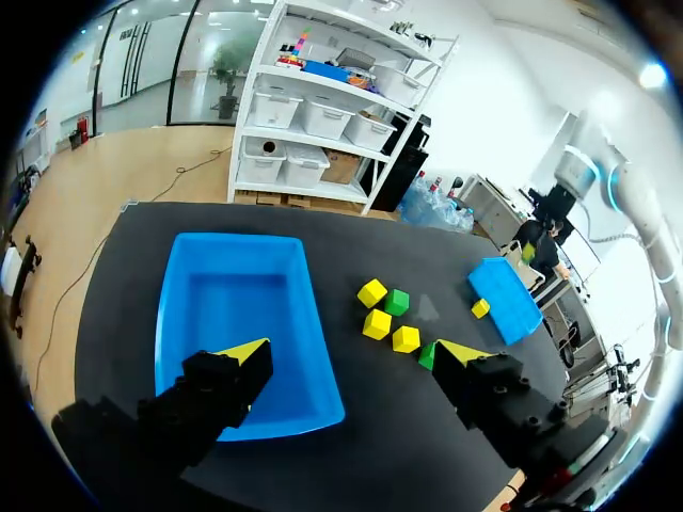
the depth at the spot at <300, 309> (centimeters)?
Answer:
25.9 centimeters
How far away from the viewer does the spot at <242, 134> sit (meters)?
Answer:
1.074 meters
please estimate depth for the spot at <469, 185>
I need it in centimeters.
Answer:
249.8 centimeters
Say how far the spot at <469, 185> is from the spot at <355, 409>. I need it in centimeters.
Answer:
295.3 centimeters
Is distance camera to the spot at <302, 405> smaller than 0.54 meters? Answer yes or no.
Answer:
Yes
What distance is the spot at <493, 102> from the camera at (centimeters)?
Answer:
165.4 centimeters
